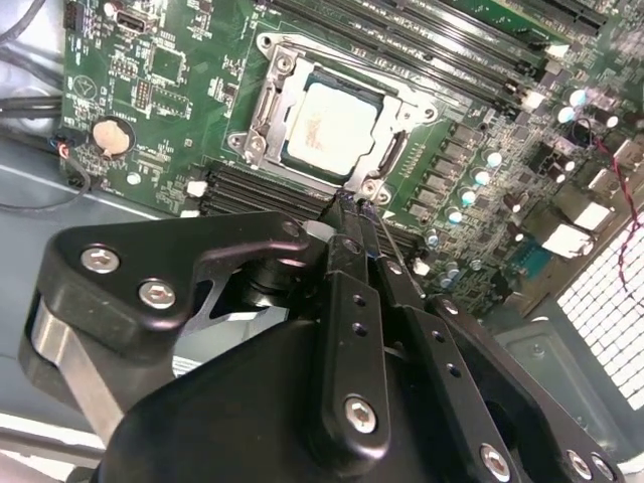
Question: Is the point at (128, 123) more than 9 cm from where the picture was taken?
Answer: yes

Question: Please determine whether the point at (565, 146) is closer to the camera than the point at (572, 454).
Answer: no

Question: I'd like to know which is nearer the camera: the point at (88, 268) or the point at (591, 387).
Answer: the point at (88, 268)

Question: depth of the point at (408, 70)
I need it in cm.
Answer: 20.5 cm

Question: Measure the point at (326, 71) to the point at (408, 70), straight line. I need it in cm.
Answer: 4.2 cm

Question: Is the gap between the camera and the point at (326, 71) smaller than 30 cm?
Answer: yes

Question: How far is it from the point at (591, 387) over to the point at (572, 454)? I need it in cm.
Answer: 15.1 cm

